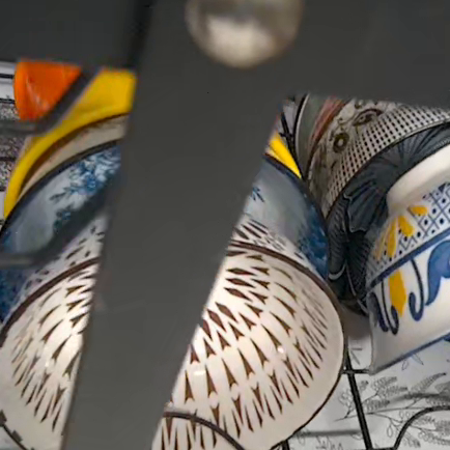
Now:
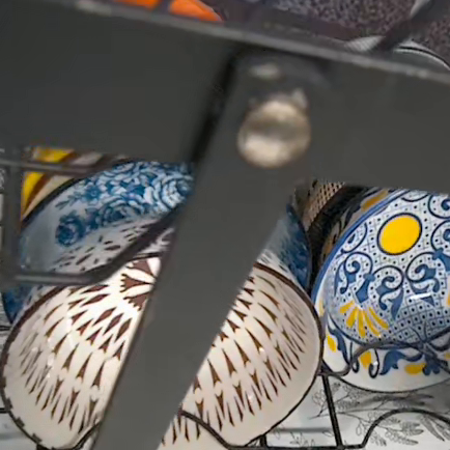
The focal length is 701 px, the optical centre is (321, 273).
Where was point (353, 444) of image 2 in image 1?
[384, 447]
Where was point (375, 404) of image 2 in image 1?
[407, 403]
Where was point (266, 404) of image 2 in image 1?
[288, 407]
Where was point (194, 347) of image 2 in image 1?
[167, 343]
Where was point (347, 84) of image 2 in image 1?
out of view
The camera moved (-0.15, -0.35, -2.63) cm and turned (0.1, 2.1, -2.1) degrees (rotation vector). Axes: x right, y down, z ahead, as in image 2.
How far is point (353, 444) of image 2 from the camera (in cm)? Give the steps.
In image 1: (384, 447)
Lens distortion: small, but non-square pixels can throw off triangulation
Estimated depth ≈ 33.3 cm
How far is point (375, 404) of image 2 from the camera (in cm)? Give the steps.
In image 1: (407, 403)
Lens distortion: small, but non-square pixels can throw off triangulation
Estimated depth ≈ 35.8 cm
